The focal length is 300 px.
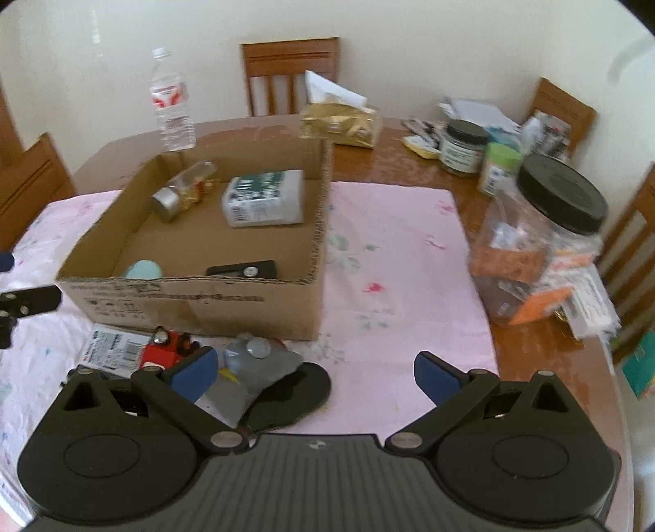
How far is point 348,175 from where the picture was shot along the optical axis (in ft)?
1.399

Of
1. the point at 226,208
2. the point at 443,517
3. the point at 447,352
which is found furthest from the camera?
the point at 226,208

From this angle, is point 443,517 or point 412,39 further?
point 412,39

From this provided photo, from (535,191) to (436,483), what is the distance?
0.220 metres

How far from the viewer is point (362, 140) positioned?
1.550ft

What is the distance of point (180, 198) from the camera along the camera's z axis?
0.334 metres

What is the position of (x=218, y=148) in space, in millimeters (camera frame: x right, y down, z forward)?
(-132, -177, 367)

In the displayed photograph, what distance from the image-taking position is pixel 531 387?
0.224 feet

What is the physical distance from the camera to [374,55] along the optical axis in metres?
0.963

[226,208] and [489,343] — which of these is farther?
[226,208]

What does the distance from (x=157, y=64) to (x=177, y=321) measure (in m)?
0.470

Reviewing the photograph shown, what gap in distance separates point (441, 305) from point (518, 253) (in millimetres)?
90

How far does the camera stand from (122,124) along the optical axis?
1.181m

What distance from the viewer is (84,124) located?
114.3 cm

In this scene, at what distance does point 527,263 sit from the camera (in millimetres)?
208

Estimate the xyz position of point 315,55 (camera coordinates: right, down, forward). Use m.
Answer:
(-0.005, -0.869, 0.940)

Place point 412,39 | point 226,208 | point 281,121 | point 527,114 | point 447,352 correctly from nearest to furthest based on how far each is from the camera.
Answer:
point 447,352, point 226,208, point 281,121, point 412,39, point 527,114

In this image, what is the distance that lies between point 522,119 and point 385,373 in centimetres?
151.0

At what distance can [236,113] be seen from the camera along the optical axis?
1.182 meters

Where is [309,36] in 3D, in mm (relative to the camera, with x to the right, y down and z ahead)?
(-29, -965, 915)

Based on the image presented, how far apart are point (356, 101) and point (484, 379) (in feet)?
1.483

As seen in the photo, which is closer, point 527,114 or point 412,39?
point 412,39

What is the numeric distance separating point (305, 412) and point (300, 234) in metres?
0.177
